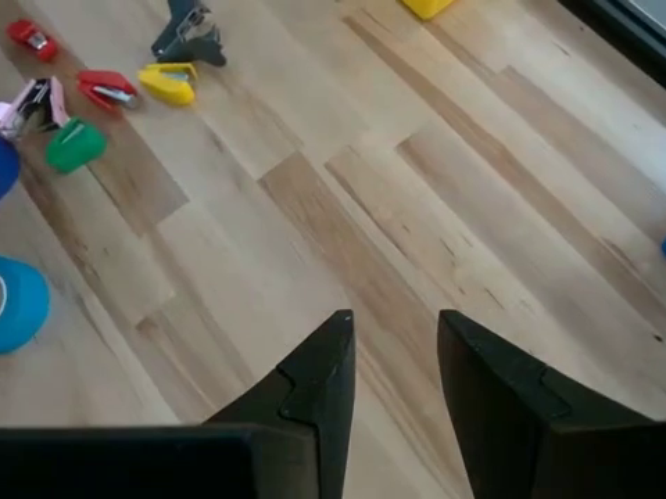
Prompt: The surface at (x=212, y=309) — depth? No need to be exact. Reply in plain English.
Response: Approximately 300 millimeters.

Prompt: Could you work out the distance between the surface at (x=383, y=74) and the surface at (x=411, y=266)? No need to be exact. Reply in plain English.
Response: roughly 151 millimeters

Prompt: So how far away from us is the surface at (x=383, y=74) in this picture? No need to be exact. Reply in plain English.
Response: I'd estimate 337 millimeters.

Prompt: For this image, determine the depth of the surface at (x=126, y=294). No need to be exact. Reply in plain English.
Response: Looks like 308 millimeters.

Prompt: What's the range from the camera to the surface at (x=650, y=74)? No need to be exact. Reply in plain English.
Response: Somewhere near 316 millimeters.

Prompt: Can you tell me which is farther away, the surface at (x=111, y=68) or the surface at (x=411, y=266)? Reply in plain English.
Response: The surface at (x=111, y=68), it's more distant.

